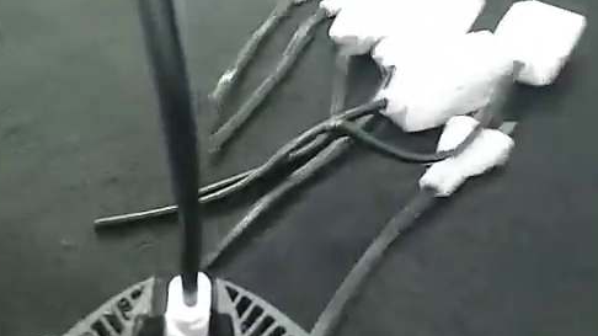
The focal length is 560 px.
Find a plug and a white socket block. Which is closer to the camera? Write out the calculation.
Plug: pixel (490, 149), depth ~ 22.7 cm
White socket block: pixel (539, 32), depth ~ 25.6 cm
Comparison: 22.7 < 25.6
Closer: plug
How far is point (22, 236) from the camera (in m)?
0.200
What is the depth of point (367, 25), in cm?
26.3
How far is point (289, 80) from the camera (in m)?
0.262
